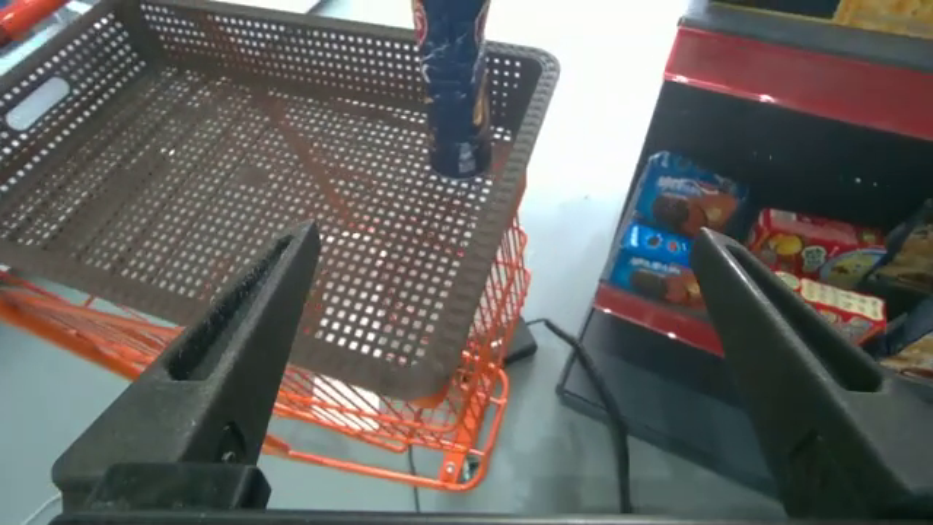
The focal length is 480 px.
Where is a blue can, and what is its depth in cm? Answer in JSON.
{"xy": [461, 133], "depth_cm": 42.5}
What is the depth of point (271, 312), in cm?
9.9
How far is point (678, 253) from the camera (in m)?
0.637
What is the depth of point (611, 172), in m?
1.429
